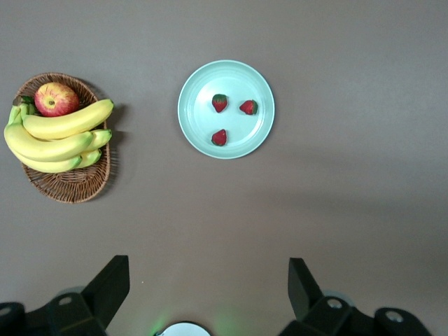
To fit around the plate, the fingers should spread 0.20m.
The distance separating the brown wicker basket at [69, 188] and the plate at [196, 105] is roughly 0.35m.
